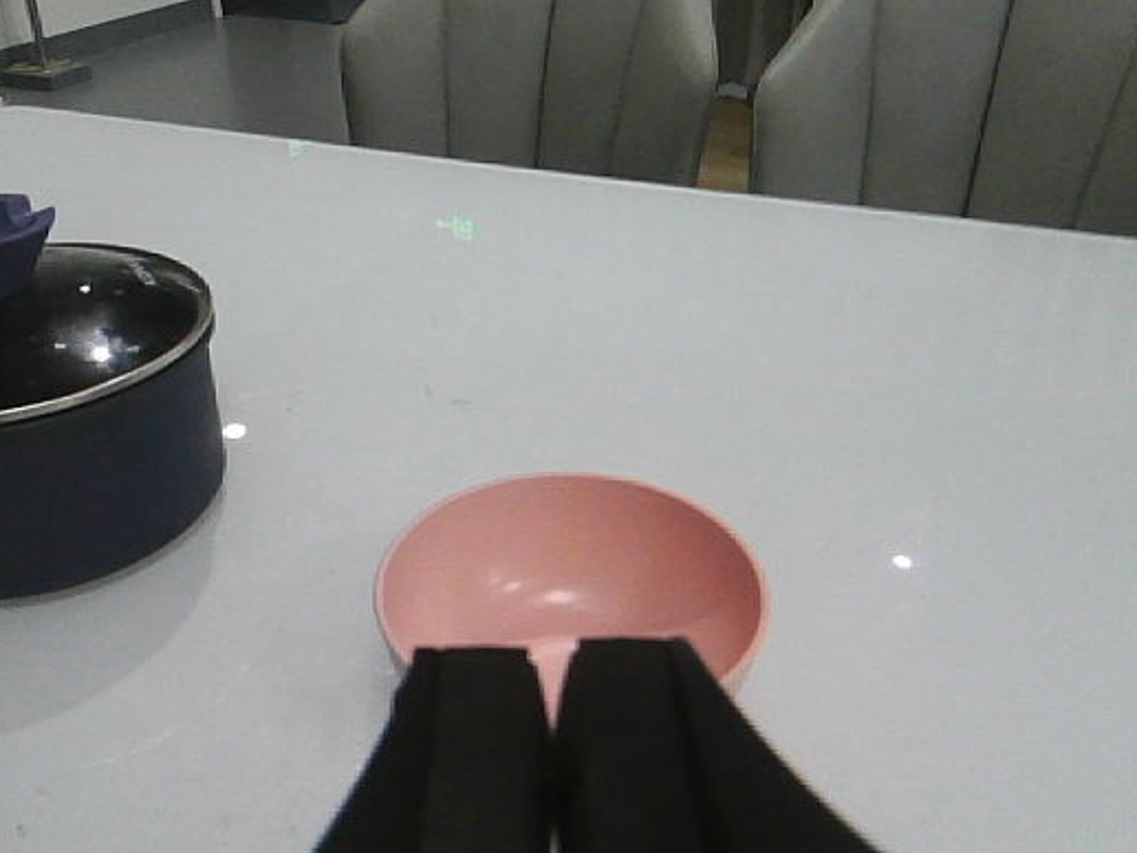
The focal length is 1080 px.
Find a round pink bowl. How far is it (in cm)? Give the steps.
Location: (525, 563)
Opposite edges: (379, 616), (759, 566)
Apparent span = √((759 − 379)² + (616 − 566)²) = 383 px
Actual span ≈ 13.6 cm
Depth = focal length × actual span / apparent span = 1080 × 13.6 / 383 = 38.3 cm
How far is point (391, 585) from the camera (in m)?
0.371
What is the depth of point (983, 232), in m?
0.810
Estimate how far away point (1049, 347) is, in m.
0.651
